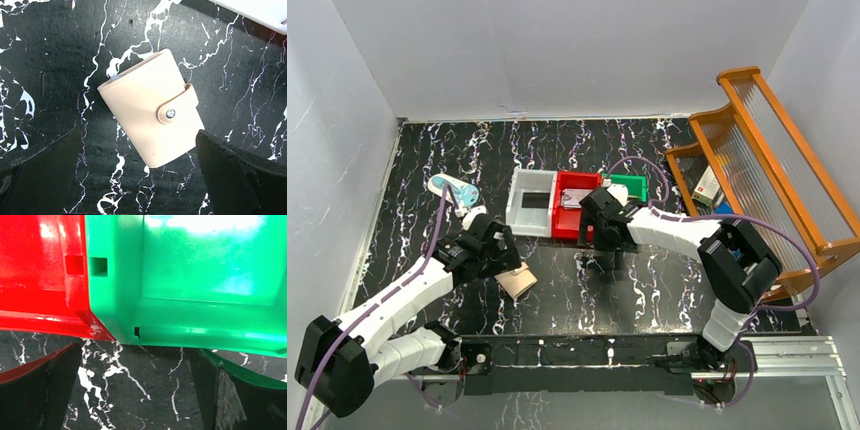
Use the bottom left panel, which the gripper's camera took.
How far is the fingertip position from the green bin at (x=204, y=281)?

about 72 millimetres

